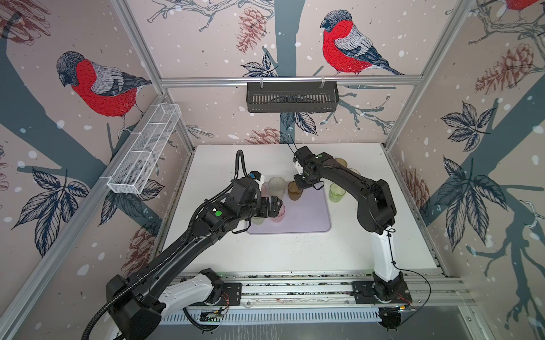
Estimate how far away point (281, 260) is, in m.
0.826
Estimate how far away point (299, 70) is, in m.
0.943
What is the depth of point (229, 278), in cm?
80.4
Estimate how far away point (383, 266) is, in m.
0.626
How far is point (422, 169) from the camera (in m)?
0.969
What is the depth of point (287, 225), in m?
0.913
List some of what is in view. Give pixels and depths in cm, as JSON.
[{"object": "white wire mesh shelf", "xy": [130, 175], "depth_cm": 71.0}, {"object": "black hanging wire basket", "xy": [261, 98], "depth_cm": 94.7}, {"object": "aluminium frame top rail", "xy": [163, 79], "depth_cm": 93.7}]
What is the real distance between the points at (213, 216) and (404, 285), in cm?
74.3
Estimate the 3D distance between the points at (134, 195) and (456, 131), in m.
1.245
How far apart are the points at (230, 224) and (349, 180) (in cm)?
35.8
